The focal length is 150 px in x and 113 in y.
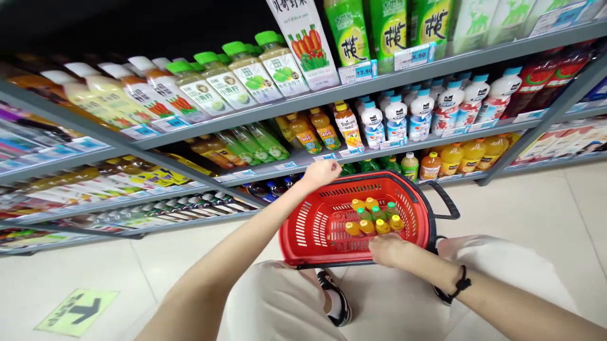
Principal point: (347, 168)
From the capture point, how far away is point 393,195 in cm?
65.5

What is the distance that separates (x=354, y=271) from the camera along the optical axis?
2.248ft

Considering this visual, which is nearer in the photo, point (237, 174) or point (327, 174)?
point (327, 174)

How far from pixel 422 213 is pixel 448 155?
39.8cm

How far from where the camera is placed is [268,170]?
600mm

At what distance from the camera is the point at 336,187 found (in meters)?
0.661

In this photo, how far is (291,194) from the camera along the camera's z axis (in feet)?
1.085

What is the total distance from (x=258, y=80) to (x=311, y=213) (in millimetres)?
638

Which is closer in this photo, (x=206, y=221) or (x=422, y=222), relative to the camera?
(x=422, y=222)

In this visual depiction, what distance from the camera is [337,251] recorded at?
2.320ft

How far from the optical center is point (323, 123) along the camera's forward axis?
49.4cm

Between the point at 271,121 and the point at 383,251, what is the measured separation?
737mm

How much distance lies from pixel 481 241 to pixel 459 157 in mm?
513

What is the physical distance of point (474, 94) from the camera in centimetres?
40.5

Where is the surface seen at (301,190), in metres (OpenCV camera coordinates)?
(-0.102, 0.064, 0.336)

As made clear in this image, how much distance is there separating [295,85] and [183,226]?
4.671 feet

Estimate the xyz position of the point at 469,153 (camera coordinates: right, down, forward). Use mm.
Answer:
(522, -88, 649)

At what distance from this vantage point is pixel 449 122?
46.7cm

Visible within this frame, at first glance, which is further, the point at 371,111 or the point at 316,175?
the point at 371,111

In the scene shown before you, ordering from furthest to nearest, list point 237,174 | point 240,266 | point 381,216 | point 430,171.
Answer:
point 430,171 > point 381,216 > point 237,174 > point 240,266

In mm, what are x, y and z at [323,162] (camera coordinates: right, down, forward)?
(-65, -24, 399)

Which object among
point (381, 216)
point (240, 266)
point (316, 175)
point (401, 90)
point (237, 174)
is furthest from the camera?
point (381, 216)

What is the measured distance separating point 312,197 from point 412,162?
0.489 meters
